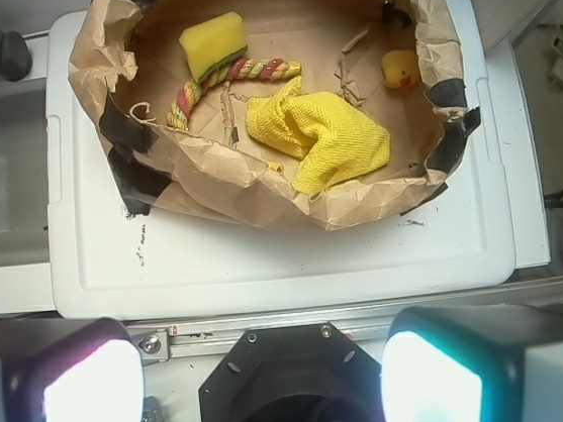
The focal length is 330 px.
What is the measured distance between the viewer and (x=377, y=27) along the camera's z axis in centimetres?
30.6

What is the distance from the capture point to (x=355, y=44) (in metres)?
0.304

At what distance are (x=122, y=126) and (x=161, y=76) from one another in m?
0.113

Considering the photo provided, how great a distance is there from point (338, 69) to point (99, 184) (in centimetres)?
24.8

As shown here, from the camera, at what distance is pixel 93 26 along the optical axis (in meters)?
0.195

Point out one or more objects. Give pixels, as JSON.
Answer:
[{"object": "yellow cloth", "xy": [321, 135]}]

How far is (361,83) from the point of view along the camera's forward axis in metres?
0.301

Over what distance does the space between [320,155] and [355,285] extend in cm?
13.1

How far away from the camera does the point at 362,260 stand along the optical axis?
0.318 m

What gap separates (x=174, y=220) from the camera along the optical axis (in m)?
0.308

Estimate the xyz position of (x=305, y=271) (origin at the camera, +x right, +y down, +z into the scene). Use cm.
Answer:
(2.3, 5.6, 31.3)

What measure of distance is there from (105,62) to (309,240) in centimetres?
21.7

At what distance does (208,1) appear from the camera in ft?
0.942

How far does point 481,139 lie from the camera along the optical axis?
336mm

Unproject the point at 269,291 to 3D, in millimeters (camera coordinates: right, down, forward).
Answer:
(-11, 75, 308)
